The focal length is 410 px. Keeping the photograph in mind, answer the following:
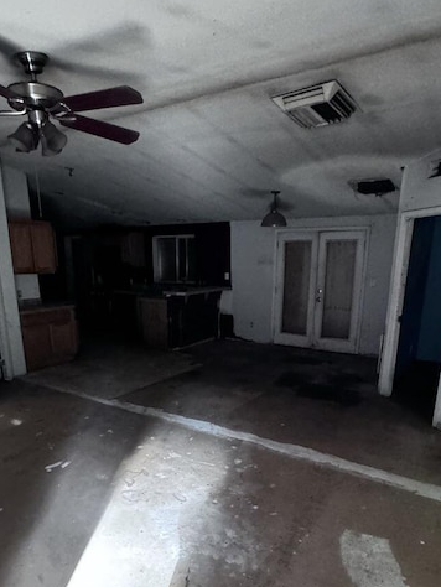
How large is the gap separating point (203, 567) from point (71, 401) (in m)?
3.06

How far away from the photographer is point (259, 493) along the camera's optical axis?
2.78 metres

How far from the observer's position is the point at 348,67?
3.08 m

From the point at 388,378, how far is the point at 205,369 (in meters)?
2.48

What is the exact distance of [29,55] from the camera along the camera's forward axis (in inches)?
104

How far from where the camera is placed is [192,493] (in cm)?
276

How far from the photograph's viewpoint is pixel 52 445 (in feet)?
11.6

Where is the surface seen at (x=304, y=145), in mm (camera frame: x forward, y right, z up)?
(4534, 822, 1374)

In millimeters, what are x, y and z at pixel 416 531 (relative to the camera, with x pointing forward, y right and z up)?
(2366, 1237, -1508)

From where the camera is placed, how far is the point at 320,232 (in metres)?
7.21

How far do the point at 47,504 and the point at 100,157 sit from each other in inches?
172

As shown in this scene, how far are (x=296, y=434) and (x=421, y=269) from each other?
322cm

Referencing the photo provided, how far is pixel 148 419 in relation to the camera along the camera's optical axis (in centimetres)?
411

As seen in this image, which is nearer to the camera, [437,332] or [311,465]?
[311,465]

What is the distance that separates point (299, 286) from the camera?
24.4ft

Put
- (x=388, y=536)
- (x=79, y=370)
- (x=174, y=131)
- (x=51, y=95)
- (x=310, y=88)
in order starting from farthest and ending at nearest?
1. (x=79, y=370)
2. (x=174, y=131)
3. (x=310, y=88)
4. (x=51, y=95)
5. (x=388, y=536)

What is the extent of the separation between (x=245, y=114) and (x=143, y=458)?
10.1ft

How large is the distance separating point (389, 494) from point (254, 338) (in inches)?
201

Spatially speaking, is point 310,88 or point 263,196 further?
point 263,196

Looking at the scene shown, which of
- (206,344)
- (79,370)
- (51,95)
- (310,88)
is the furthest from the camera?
(206,344)

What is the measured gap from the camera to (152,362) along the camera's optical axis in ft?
20.7

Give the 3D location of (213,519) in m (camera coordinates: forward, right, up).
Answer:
(2.47, -0.05, -1.50)
